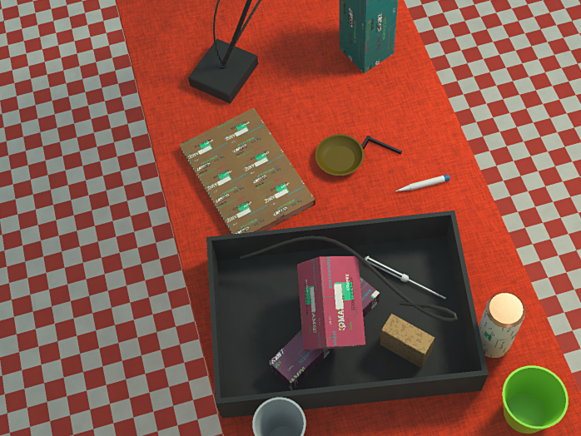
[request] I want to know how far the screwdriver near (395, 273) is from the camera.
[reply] I'd say 1.41 metres.
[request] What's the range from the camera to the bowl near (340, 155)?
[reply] That's 1.53 metres.
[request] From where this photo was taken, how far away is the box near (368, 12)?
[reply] The box near (368, 12) sits about 1.47 metres away.
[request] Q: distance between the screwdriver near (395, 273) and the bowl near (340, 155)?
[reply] Best guess: 0.24 metres.
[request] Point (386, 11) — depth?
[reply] 1.50 metres from the camera.
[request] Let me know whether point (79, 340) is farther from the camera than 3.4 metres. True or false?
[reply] False
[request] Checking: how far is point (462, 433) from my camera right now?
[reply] It's about 1.31 metres away.
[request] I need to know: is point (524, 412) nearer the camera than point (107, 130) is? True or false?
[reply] True
